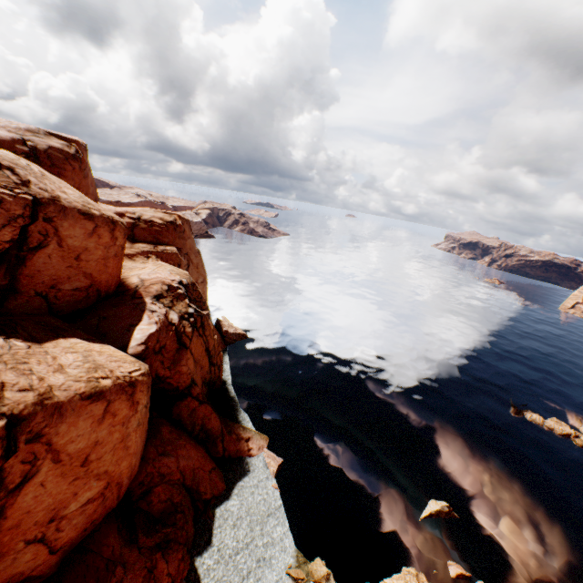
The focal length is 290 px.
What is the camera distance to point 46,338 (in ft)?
60.4

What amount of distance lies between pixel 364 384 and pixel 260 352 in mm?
17867

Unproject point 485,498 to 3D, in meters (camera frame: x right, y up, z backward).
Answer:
(20.36, -21.79, -30.66)

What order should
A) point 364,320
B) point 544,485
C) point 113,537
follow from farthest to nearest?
1. point 364,320
2. point 544,485
3. point 113,537

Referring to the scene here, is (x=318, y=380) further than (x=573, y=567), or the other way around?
(x=318, y=380)

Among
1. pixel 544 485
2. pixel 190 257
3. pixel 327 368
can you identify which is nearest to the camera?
pixel 544 485

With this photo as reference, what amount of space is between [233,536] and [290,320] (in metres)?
42.8

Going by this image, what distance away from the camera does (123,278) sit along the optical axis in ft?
104

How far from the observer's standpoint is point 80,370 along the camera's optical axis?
17.7 m

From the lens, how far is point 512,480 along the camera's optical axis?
33.3 meters

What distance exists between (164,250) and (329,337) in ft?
112

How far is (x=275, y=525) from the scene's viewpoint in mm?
24797

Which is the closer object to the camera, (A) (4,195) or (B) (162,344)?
(A) (4,195)

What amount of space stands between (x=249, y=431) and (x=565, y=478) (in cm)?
3806

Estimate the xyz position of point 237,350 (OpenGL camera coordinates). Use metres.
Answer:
(-9.15, -9.91, -49.19)

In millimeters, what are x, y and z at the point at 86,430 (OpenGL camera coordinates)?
(-11870, -8027, -16844)

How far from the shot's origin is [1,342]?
16.0 meters

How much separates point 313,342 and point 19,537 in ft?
147

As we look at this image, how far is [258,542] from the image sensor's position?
23.0m

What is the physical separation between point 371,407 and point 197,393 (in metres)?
24.6

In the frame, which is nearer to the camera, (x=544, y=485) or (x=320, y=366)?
(x=544, y=485)

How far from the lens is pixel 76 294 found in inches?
997

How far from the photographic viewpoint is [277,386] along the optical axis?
42031 mm
